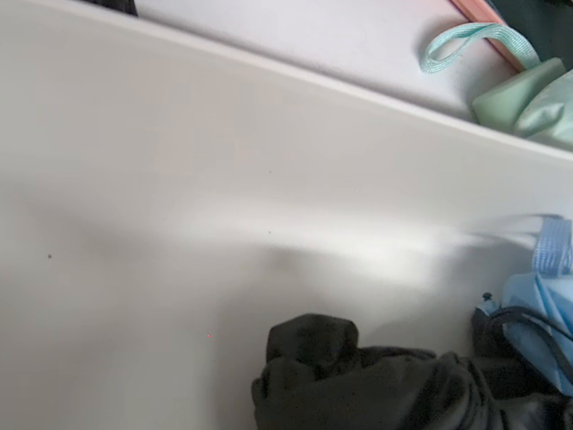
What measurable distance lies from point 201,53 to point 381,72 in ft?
0.521

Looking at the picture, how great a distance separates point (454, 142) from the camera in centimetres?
13.3

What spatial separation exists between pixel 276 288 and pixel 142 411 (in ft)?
0.201

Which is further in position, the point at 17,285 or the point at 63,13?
the point at 17,285

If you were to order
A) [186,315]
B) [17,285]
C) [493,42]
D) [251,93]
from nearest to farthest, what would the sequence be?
[251,93] → [17,285] → [186,315] → [493,42]

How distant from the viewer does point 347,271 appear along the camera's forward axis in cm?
19.3

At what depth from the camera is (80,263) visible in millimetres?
137

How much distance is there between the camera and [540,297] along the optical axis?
193mm

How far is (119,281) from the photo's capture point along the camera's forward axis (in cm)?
14.2

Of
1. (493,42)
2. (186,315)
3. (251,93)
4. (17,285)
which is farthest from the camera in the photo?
(493,42)

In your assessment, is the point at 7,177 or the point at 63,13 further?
the point at 7,177

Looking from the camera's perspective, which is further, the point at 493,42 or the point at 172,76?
the point at 493,42

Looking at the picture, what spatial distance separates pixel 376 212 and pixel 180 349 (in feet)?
0.288

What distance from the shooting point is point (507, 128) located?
24.7cm

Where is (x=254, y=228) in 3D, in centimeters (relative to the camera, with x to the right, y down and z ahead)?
(-1.3, 0.4, 17.2)

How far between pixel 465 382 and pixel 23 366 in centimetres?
11.5

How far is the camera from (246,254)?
169 millimetres

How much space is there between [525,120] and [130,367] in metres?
0.202

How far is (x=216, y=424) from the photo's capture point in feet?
0.498

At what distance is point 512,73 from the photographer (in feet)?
0.947

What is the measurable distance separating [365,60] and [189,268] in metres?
0.129

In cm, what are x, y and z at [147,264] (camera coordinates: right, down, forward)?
(-4.6, 1.5, 14.9)

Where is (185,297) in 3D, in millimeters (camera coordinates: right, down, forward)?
(-35, 26, 154)
